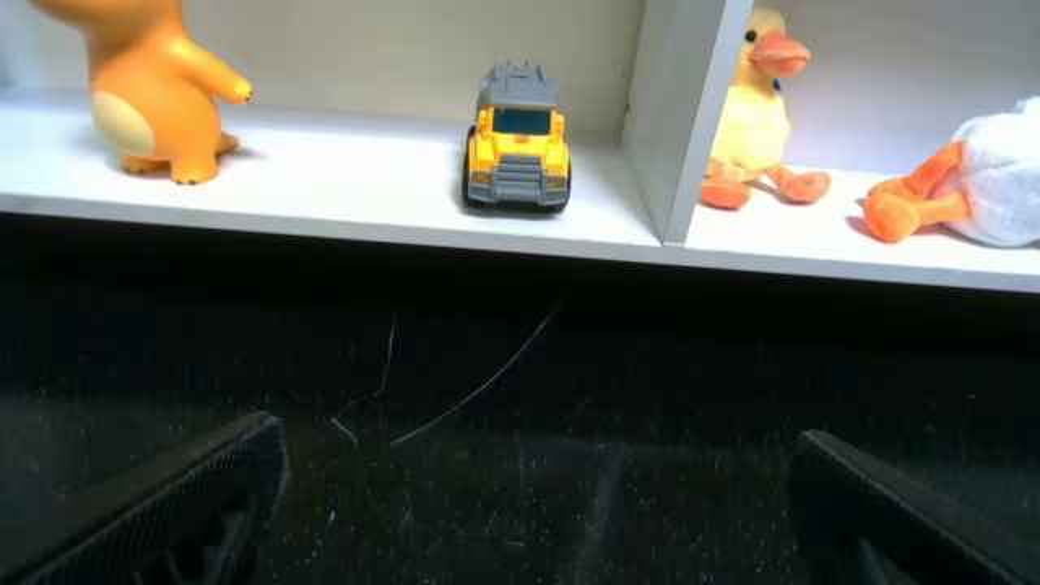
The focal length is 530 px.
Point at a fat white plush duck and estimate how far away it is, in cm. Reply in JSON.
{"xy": [969, 192], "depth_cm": 30.9}
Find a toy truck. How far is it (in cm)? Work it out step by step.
Location: (517, 153)
Opposite edges: (515, 202), (525, 64)
Apparent size = √((525 − 515)² + (202 − 64)²) = 138 px
Actual size ≈ 8.0 cm
Depth = focal length × actual size ÷ apparent size = 530 × 8.0 ÷ 138 = 30.7 cm
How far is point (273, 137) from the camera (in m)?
0.390
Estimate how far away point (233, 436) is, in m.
0.088
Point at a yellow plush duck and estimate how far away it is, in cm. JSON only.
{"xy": [753, 135], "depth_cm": 34.2}
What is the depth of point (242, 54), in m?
0.427
